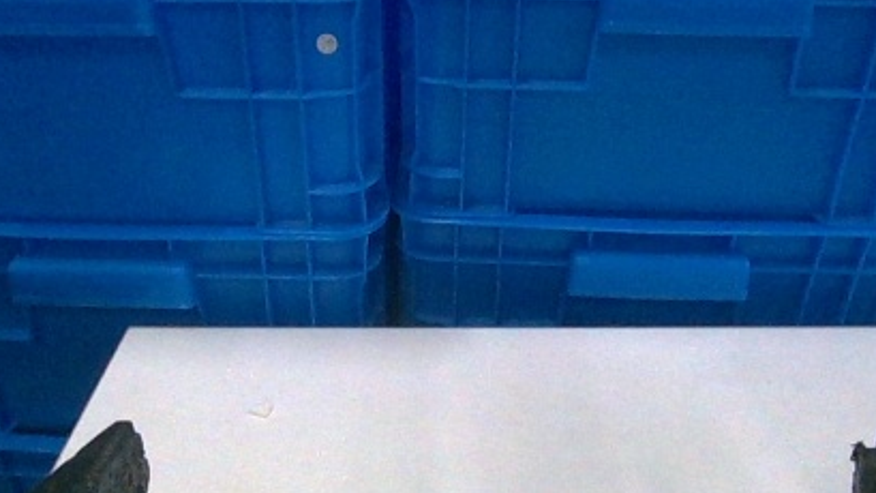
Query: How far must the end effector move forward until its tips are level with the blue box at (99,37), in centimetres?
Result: 34.6
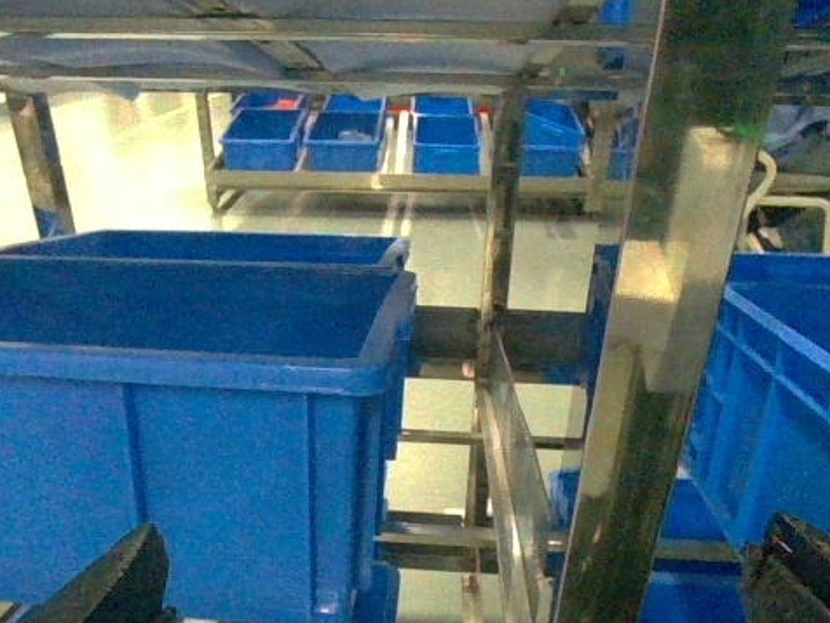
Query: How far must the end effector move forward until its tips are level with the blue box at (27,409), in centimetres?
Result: 26.1
